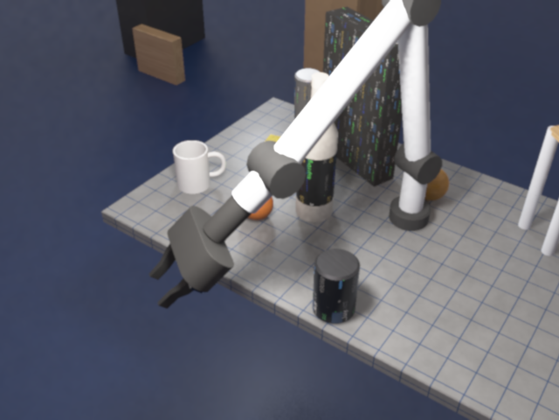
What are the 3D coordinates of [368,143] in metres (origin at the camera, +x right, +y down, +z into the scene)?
(0.186, -0.140, 1.327)

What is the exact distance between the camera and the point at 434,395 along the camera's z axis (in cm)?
97.5

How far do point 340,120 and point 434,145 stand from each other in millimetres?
1539

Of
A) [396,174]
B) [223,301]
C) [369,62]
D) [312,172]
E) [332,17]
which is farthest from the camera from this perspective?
[223,301]

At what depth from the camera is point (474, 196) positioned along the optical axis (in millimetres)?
1341

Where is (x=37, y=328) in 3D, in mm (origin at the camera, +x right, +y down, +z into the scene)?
(-746, 366, 2002)

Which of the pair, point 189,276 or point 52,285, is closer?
point 189,276

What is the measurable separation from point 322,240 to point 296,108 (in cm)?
44.1

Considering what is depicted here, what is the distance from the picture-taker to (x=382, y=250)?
3.963 feet

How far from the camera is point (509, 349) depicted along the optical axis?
3.355 ft

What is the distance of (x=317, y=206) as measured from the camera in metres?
1.248

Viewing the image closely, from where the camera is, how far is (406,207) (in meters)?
1.236

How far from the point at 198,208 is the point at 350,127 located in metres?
0.478

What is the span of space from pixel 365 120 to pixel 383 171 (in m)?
0.120

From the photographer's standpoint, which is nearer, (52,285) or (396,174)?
(396,174)

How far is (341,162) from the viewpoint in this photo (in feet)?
4.717

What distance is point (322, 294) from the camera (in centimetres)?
102.9
